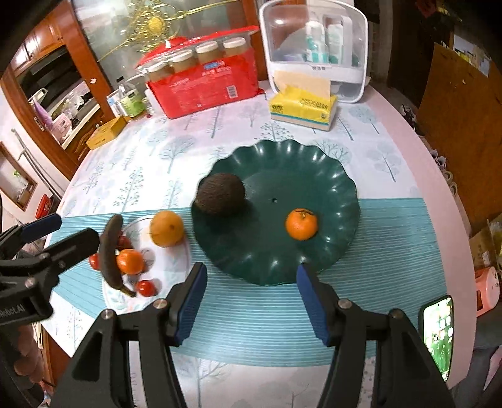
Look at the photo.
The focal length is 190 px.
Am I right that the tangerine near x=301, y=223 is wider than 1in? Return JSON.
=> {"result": true}
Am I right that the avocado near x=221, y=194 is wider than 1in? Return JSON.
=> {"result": true}
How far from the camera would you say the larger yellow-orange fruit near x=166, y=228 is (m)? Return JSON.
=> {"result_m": 0.243}
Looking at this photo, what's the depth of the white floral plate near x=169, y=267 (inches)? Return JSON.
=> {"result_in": 10.2}
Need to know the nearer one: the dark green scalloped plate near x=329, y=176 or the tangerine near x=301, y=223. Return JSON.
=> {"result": "tangerine"}
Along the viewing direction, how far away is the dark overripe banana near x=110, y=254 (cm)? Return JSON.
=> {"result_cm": 22.9}
